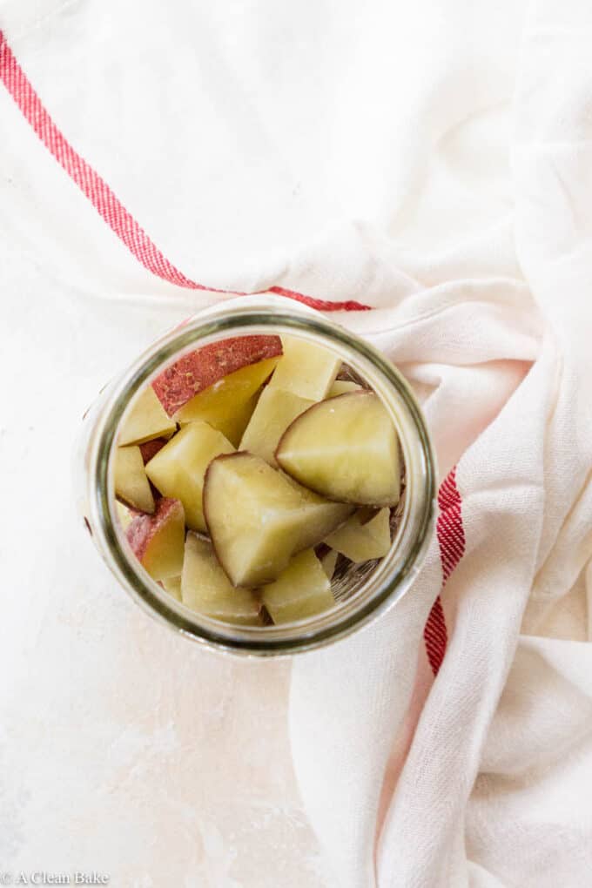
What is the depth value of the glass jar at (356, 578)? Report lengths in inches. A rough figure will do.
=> 14 inches.
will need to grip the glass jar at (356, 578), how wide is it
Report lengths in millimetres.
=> I'd say 86 millimetres.
